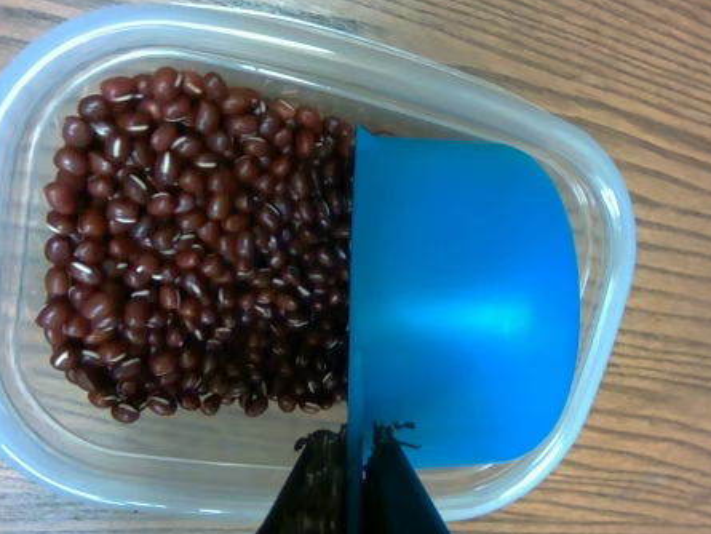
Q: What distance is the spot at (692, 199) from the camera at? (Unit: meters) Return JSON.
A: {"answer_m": 0.226}
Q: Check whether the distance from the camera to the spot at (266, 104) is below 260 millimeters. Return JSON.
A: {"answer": true}
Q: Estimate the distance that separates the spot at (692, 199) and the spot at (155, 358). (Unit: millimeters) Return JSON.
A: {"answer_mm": 228}
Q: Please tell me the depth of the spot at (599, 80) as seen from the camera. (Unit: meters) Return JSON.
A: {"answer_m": 0.203}
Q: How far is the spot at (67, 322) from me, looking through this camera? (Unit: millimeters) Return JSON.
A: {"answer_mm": 128}
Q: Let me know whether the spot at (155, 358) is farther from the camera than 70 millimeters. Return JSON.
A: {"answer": true}
